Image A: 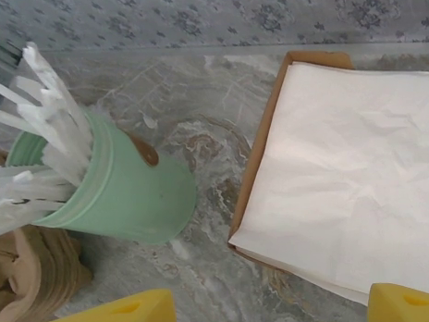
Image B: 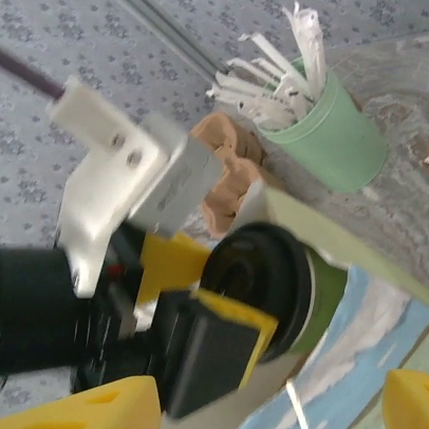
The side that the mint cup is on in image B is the right.
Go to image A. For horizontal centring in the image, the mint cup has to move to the right.
